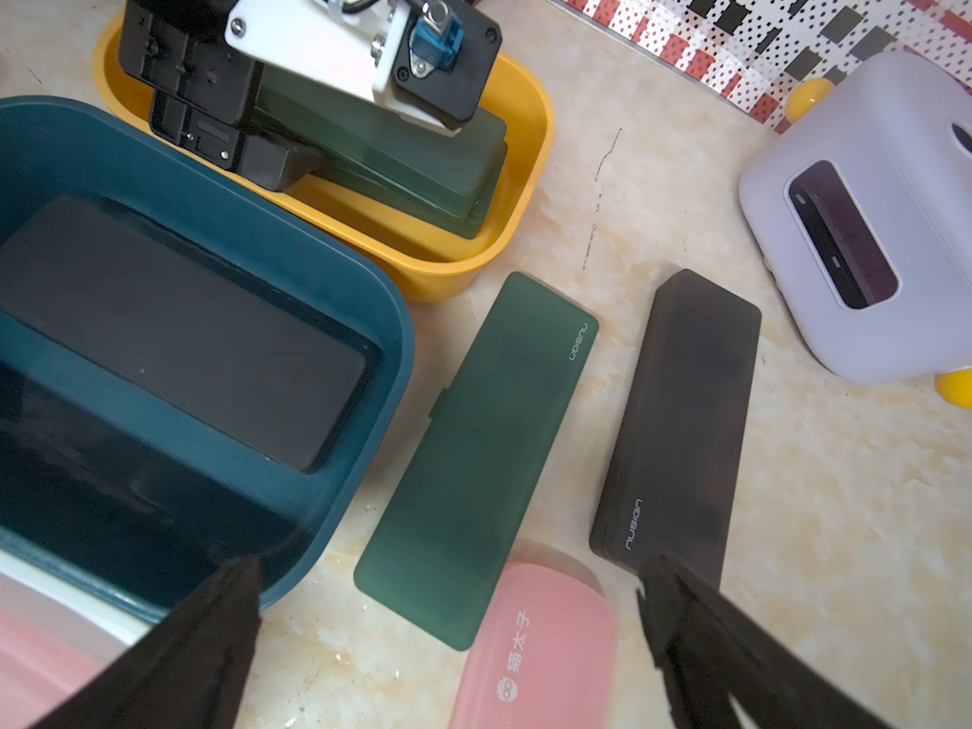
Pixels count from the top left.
**Question:** Looking at the wrist feed, should the fingers be moved up or down to point at the pink case located at (537, 674)?
**Answer:** down

**Question:** Does the hand's line of travel pass the green case located at (432, 563) at a distance of 1.7 inches or less? True or false?
**Answer:** false

**Question:** Teleop check — nudging the hand 3 inches forward, would it still be short of the black case located at (667, 499)? True or false?
**Answer:** true

**Question:** To get my fingers lined up with the blue tub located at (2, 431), which way and how far do I move sideways? I need it in inches.
**Answer:** 8.9 left

**Question:** What forward distance along the tool axis separates the fingertips from the blue tub? I need it in inches. Just the number.
**Answer:** 4.1

**Question:** left/right distance from the fingertips to the pink case located at (537, 674)
I need it in inches.
**Answer:** 1.8 right

